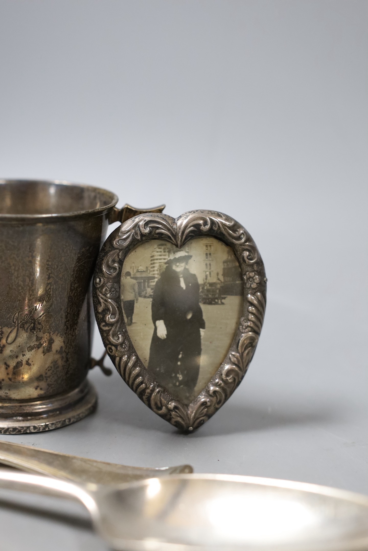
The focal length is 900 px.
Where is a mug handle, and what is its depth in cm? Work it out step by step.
Location: (122, 218)
Edges: (101, 369), (132, 207)
Size in the image = √((132 - 101)² + (369 - 207)²) = 165 px
True size ≈ 6.1 cm
Distance = focal length · true size / size in the image = 900 · 6.1 / 165 = 33.3 cm
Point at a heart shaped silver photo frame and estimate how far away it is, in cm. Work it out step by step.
Location: (180, 309)
Edges: (175, 218), (187, 430)
Size in the image = √((187 - 175)² + (430 - 218)²) = 212 px
True size ≈ 7.3 cm
Distance = focal length · true size / size in the image = 900 · 7.3 / 212 = 31.0 cm
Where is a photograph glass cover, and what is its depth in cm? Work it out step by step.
Location: (182, 309)
Edges: (182, 248), (184, 402)
Size in the image = √((184 - 182)² + (402 - 248)²) = 154 px
True size ≈ 5.3 cm
Distance = focal length · true size / size in the image = 900 · 5.3 / 154 = 31.0 cm
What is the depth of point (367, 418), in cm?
32.5
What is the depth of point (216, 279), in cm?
31.1
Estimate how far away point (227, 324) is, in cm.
31.3
